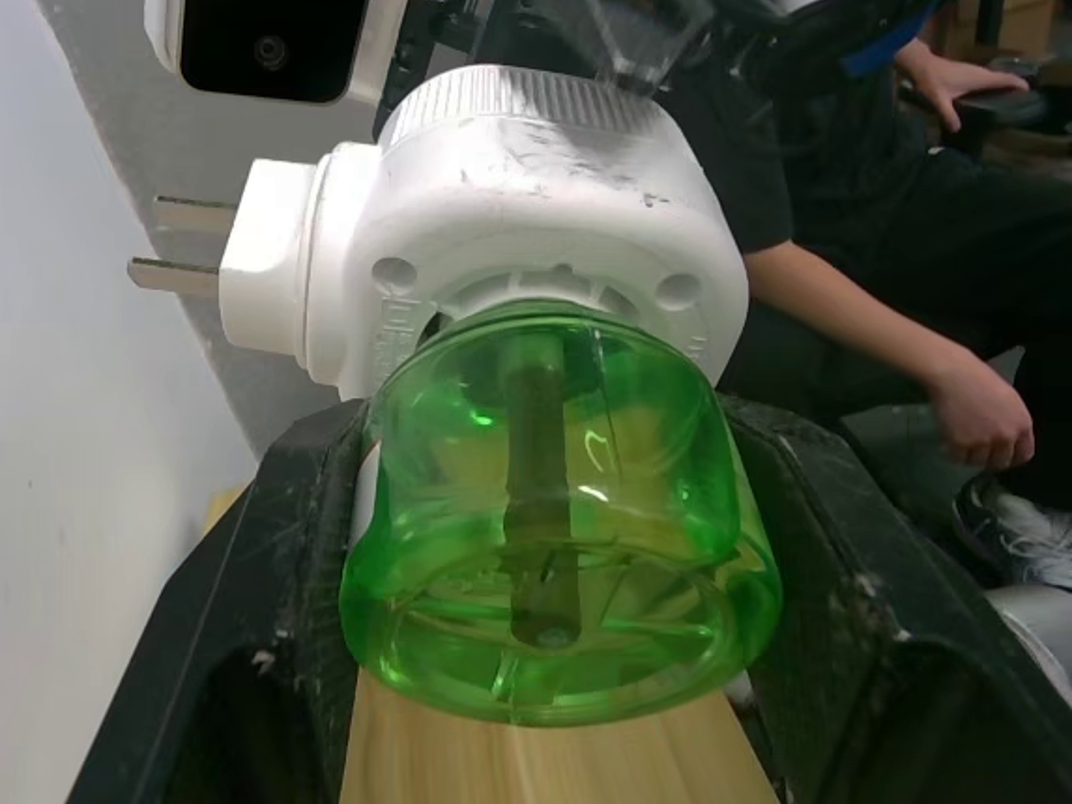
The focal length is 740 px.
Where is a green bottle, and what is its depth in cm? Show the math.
Location: (562, 561)
Endpoints: (358, 484), (768, 549)
Size in pixels = sqrt((768 - 358)**2 + (549 - 484)**2) = 415 px
Physical size ~ 4.0 cm
Distance = focal length * physical size / size in pixels = 740 * 4.0 / 415 = 7.1 cm
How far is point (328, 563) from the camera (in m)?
0.067
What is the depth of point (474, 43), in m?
0.143
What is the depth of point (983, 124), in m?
0.927
